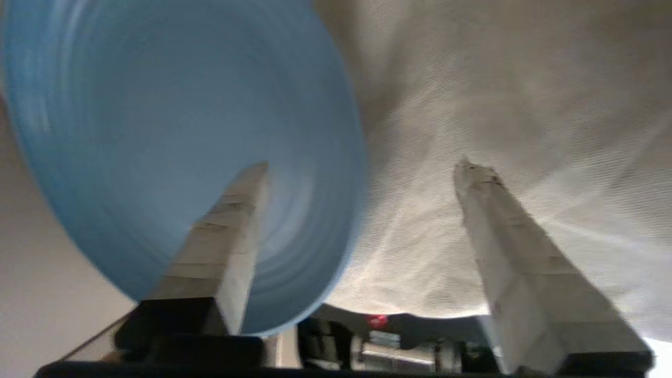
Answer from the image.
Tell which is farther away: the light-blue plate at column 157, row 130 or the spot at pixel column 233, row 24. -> The light-blue plate at column 157, row 130, it's more distant.
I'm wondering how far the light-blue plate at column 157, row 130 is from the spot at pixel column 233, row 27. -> I get 7.7 cm.
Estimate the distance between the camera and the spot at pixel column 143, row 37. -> Roughly 16.7 cm from the viewpoint.
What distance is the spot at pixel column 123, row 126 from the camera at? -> 18.7 cm from the camera.
